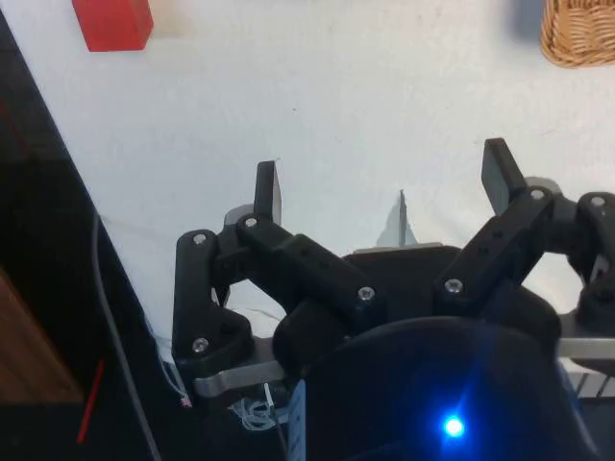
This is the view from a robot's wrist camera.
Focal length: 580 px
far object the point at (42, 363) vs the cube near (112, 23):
the point at (42, 363)
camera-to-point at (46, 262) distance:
133 centimeters
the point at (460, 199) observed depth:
71 centimeters
